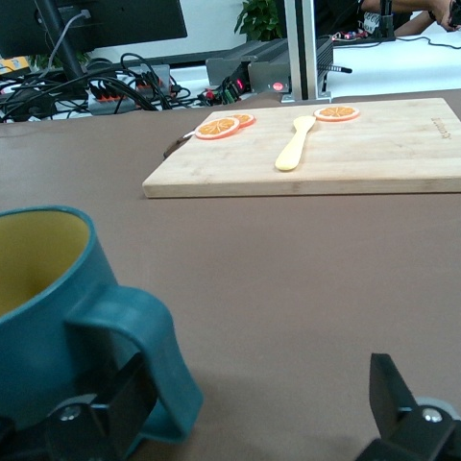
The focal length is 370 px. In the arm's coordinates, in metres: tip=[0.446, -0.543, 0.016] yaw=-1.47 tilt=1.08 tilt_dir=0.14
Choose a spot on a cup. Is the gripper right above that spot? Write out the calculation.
Cup: at (60, 327)
Spot straight below the gripper: (269, 406)
Gap right in the image ≈ -0.057 m
Gap up in the image ≈ -0.019 m (measured in the arm's xy plane; from this camera angle, the point appears above the landing spot)
Image right, in the arm's axes = (cos(yaw), sin(yaw)) = (cos(-1.47), sin(-1.47)) = (0.101, -0.995)
Image up, in the arm's axes = (-sin(yaw), cos(yaw)) = (0.995, 0.101)
Move = gap right × image right + gap up × image up = -0.057 × (0.101, -0.995) + (-0.019) × (0.995, 0.101) = (-0.025, 0.055) m
Target = tip + move = (0.446, -0.543) + (-0.025, 0.055) = (0.421, -0.488) m
Distance to move = √((-0.025)² + 0.055²) = 0.060 m
Lined up (within 0.02 m)? 0.060 ≥ 0.02, so no
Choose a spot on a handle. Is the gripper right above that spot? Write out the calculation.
Handle: at (126, 311)
Spot straight below the gripper: (269, 406)
Gap right in the image ≈ -0.037 m
Gap up in the image ≈ -0.014 m (measured in the arm's xy plane; from this camera angle, the point appears above the landing spot)
Image right, in the arm's axes = (cos(yaw), sin(yaw)) = (cos(-1.47), sin(-1.47)) = (0.101, -0.995)
Image up, in the arm's axes = (-sin(yaw), cos(yaw)) = (0.995, 0.101)
Move = gap right × image right + gap up × image up = -0.037 × (0.101, -0.995) + (-0.014) × (0.995, 0.101) = (-0.018, 0.035) m
Target = tip + move = (0.446, -0.543) + (-0.018, 0.035) = (0.428, -0.508) m
Distance to move = √((-0.018)² + 0.035²) = 0.039 m
Lined up (within 0.02 m)? 0.039 ≥ 0.02, so no
